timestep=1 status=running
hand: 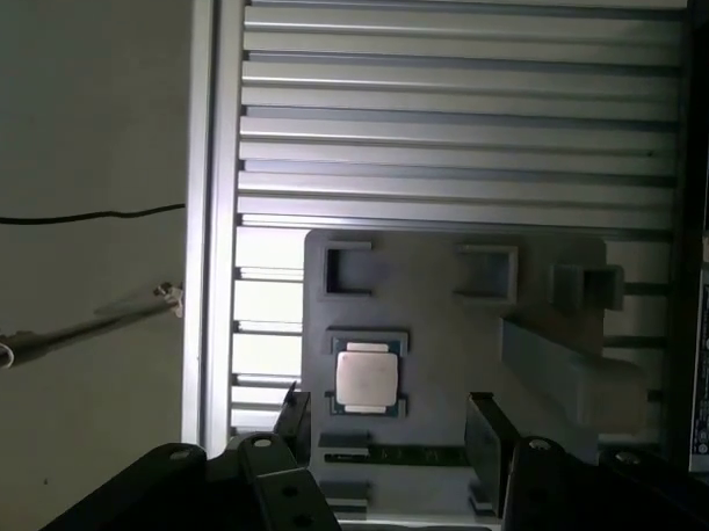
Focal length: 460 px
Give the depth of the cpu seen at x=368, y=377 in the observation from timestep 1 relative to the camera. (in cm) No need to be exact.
32
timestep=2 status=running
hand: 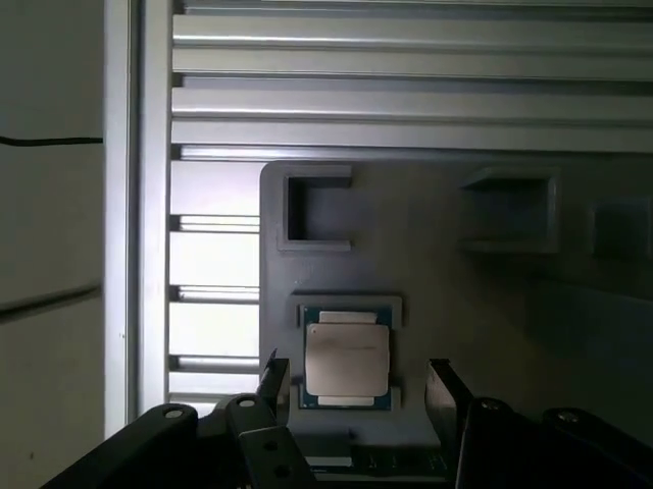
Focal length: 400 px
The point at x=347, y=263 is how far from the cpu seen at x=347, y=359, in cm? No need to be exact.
5
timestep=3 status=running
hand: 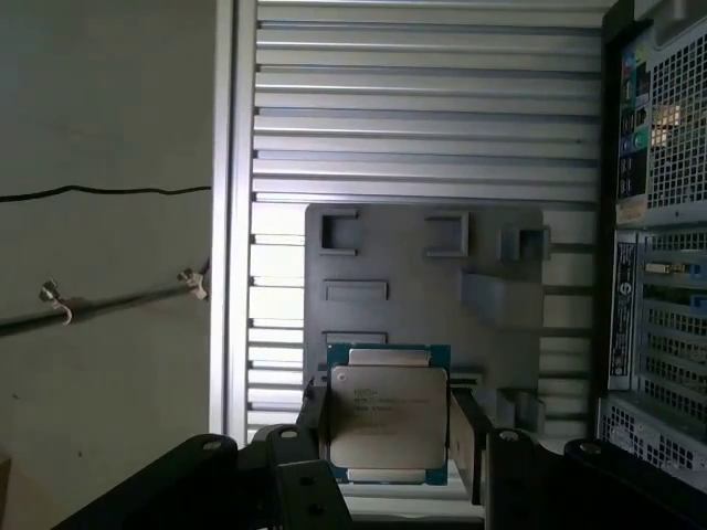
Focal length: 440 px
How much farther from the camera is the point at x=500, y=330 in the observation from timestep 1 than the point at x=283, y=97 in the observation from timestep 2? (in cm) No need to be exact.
11
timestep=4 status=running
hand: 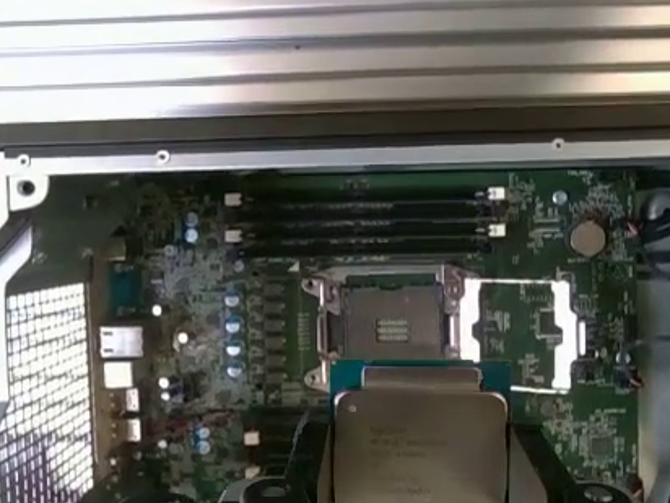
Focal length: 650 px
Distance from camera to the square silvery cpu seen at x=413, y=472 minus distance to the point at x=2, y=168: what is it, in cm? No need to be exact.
-8
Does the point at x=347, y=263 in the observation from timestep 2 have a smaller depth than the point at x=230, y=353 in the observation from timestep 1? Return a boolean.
True
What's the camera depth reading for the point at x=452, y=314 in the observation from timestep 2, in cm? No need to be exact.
22
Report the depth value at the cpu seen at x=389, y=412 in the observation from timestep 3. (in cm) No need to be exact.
16
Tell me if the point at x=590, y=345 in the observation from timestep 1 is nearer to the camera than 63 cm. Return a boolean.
True
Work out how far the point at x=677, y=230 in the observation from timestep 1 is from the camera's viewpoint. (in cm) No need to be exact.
33
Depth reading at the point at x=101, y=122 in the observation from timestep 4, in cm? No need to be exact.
23
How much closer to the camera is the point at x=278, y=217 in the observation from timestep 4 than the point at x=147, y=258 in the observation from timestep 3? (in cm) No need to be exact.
87
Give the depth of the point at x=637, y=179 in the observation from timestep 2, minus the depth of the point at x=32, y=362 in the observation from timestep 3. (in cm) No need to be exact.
-106
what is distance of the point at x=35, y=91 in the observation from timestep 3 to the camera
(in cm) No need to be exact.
124
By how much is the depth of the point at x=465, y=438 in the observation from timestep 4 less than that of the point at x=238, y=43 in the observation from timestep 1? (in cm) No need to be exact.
18
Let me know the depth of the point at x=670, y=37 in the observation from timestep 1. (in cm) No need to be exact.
33
